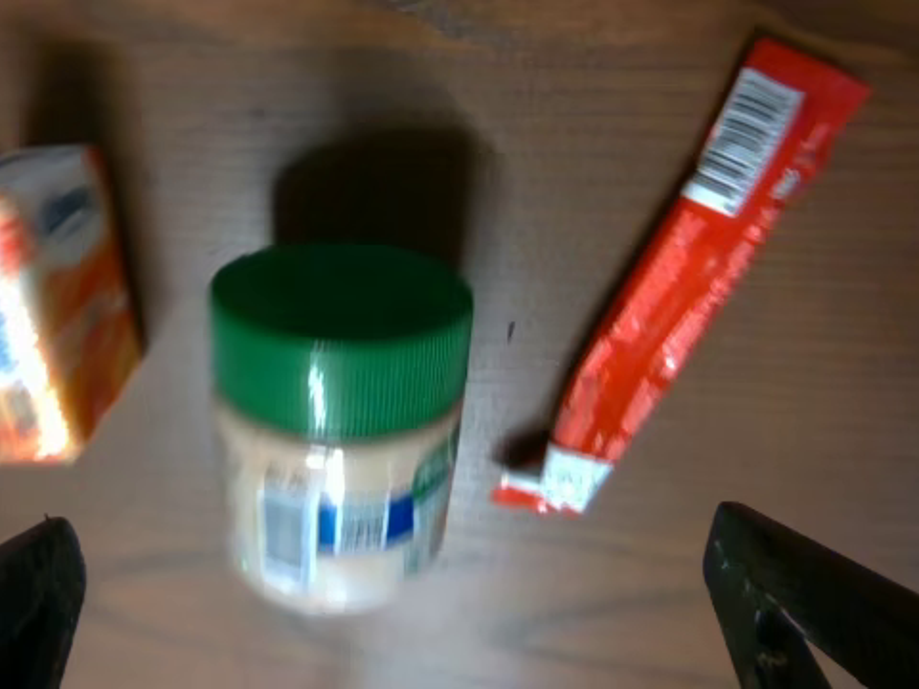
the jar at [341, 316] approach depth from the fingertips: 2.3 inches
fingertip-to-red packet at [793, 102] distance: 5.9 inches
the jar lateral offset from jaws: left by 0.4 inches
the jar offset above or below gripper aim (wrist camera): up by 0.7 inches
